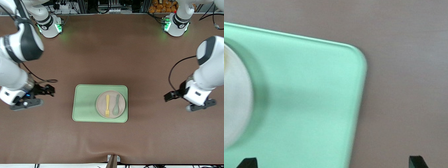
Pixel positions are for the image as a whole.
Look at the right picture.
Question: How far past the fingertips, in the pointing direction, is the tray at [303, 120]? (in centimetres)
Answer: 25 cm.

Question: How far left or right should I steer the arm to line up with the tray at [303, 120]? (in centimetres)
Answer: Left: 6 cm.

